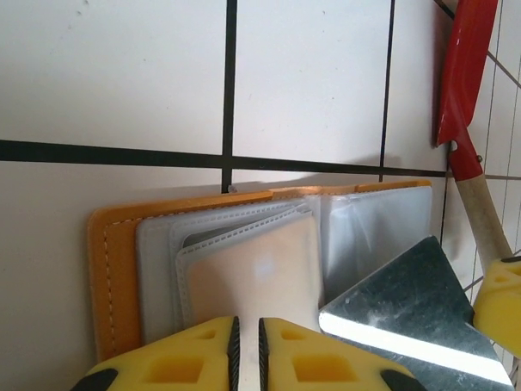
Camera distance of the red-bladed spatula at pixel x=474, y=21 in centimetres? Answer in JSON.
=> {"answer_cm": 19.6}
i need the depth for the wooden handle
(Unit: centimetres) Answer in JSON.
=> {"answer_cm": 22.8}
What's the lateral misalignment of the wooden handle relative to the jaws in centimetres? Answer in JSON. Use signs: + is right.
=> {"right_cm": 16.5}
What vertical offset, in the gripper frame, lies between the red-bladed spatula at pixel x=474, y=21 and the gripper's approach axis in centimetres? Answer in JSON. Positive means down.
=> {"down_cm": -8.3}
In the image, to point at the dark strip at pixel x=227, y=122, up or down for the end effector? Answer in JSON.
=> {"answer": "up"}
Please report the left/right offset of the dark strip at pixel x=227, y=122 from the gripper. (Unit: centimetres) Answer in JSON. Positive means right.
=> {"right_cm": -0.7}
In the approach direction, what's the distance between the fingertips and the dark strip at pixel x=227, y=122 in centimetres? Answer in JSON.
=> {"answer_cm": 3.3}
